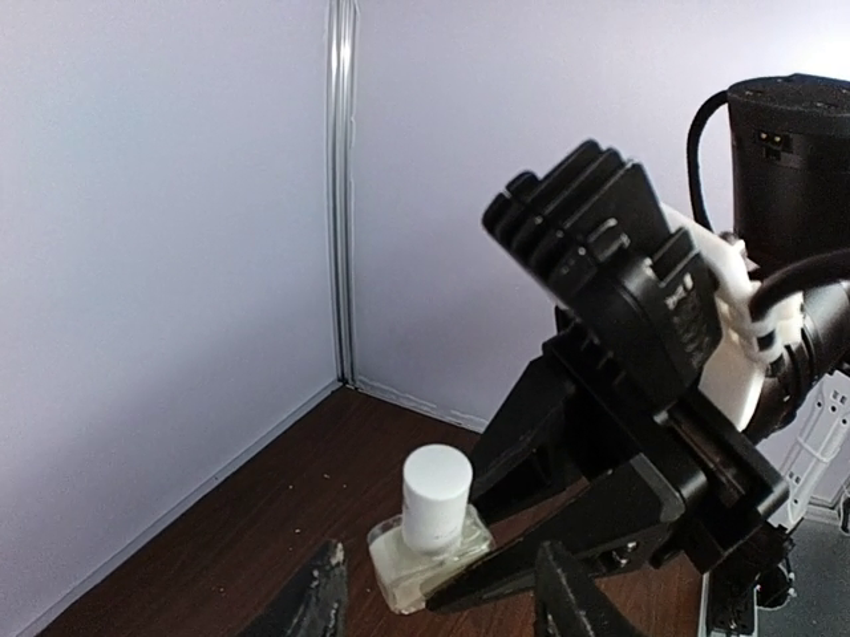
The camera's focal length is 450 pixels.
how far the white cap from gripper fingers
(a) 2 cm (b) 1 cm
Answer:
a
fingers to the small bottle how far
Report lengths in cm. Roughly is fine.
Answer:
1 cm
